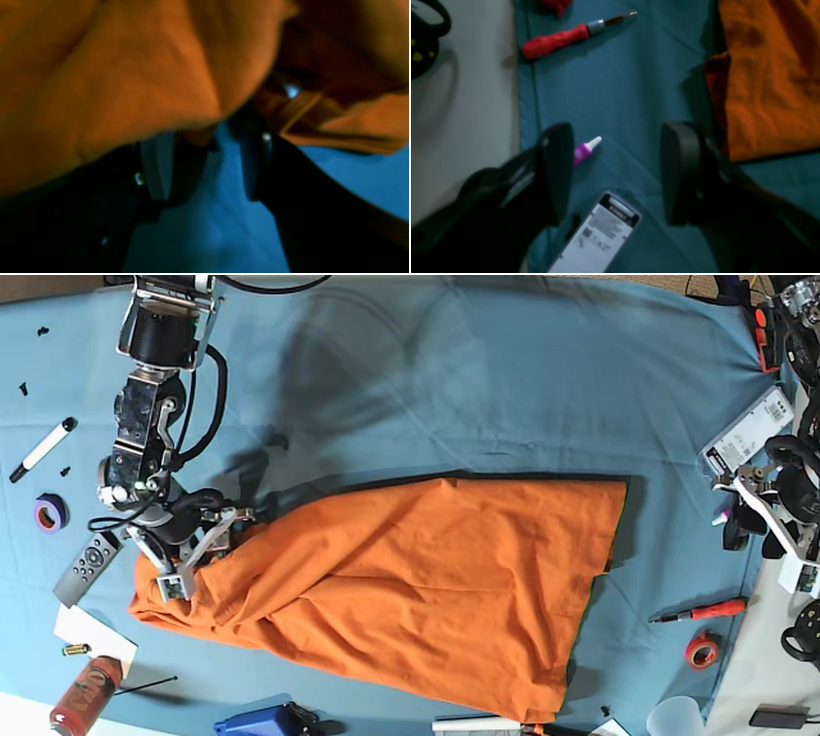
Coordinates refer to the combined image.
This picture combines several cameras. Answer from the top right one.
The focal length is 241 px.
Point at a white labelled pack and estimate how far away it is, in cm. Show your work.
Pixel: (587, 261)
Edge pixels: (566, 243), (606, 270)
Size in pixels = √((606 - 566)² + (270 - 243)²) = 48 px
Physical size ≈ 4.8 cm
Distance = focal length · physical size / size in pixels = 241 · 4.8 / 48 = 24.1 cm
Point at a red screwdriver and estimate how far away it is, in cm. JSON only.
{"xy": [572, 34], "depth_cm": 27.7}
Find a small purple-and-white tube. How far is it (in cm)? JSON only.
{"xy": [586, 148], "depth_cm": 25.9}
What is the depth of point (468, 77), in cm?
29.5
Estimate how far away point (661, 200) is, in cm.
26.2
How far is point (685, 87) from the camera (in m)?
0.27
